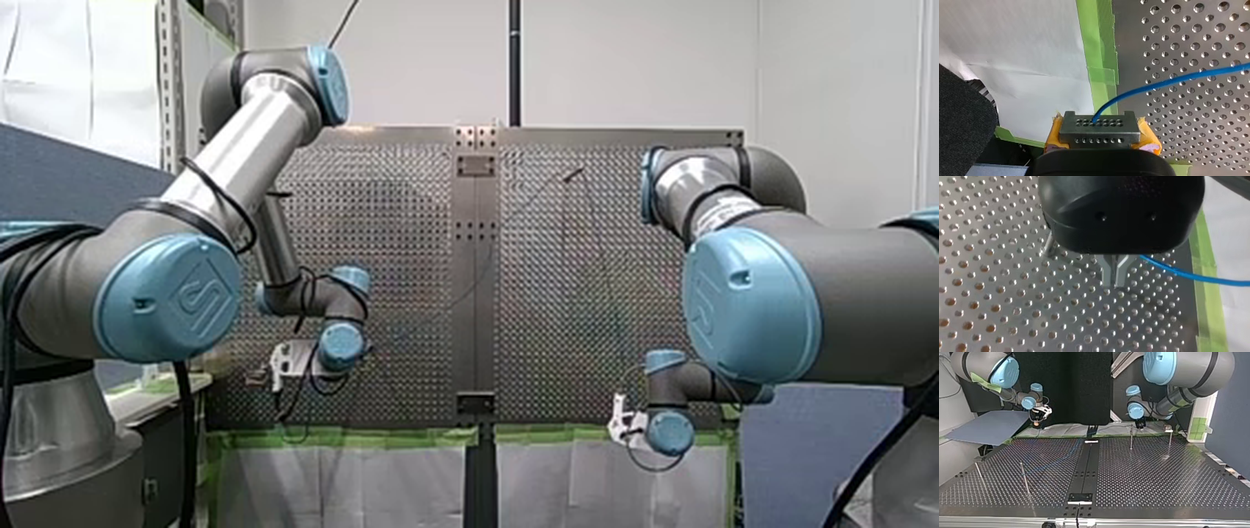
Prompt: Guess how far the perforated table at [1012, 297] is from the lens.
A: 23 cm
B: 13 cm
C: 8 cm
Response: A

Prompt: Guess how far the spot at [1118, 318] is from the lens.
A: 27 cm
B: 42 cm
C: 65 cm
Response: A

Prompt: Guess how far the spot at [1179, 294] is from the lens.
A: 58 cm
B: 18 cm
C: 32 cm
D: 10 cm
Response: C

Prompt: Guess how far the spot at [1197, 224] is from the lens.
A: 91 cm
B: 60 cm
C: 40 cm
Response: C

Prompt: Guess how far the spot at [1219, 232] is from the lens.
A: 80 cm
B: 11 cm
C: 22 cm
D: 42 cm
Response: D

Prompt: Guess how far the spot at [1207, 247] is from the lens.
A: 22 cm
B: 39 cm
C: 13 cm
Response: B

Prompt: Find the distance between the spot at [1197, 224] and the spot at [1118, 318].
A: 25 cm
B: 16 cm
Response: A

